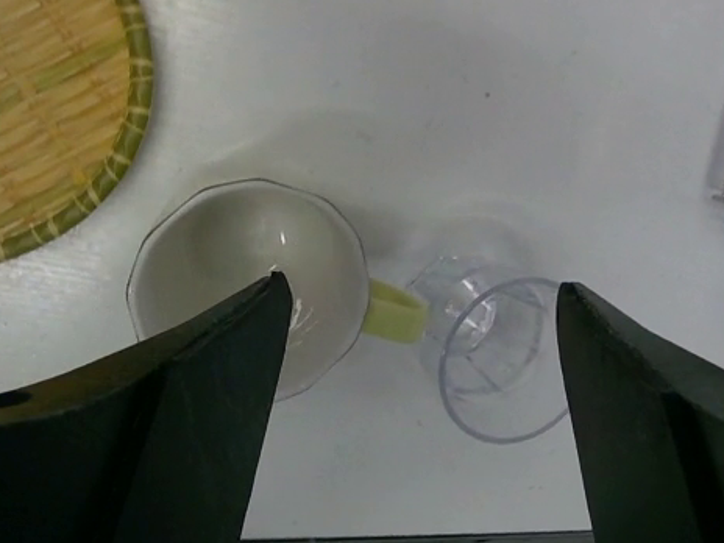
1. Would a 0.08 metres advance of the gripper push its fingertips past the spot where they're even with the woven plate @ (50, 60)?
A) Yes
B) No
B)
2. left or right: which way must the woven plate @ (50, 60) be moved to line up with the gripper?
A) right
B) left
A)
